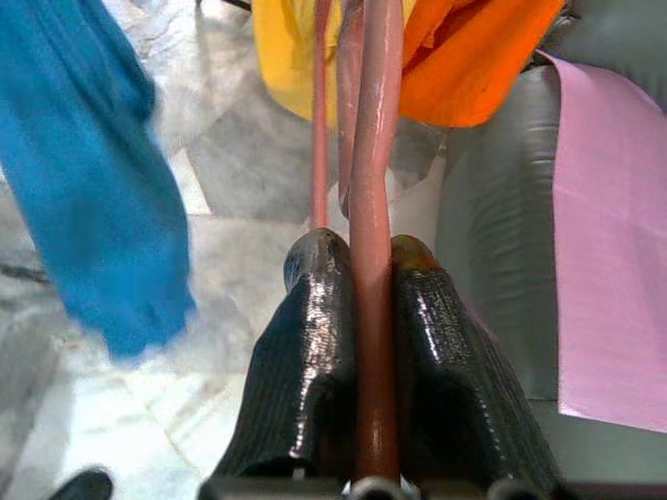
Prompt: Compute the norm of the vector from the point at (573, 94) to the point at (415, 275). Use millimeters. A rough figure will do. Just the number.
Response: 658

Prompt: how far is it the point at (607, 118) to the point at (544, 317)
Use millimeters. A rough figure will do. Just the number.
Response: 328

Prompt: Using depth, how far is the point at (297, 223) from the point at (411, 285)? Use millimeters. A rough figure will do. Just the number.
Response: 833

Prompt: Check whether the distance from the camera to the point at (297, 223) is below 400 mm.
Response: no

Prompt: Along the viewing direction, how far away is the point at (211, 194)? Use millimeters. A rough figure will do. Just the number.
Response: 857

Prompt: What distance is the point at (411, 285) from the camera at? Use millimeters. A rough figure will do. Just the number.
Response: 71

